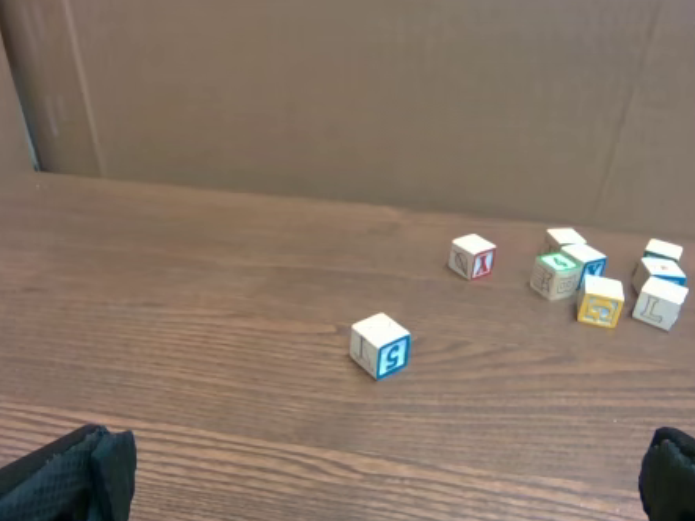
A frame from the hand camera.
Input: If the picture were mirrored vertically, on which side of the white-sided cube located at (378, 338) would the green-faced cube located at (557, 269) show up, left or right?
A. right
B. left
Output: A
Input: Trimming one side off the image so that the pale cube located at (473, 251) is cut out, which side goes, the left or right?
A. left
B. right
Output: B
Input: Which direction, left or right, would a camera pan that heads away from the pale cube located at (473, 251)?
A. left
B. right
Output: A
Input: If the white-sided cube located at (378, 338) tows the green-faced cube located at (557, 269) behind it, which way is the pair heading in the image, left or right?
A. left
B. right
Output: A
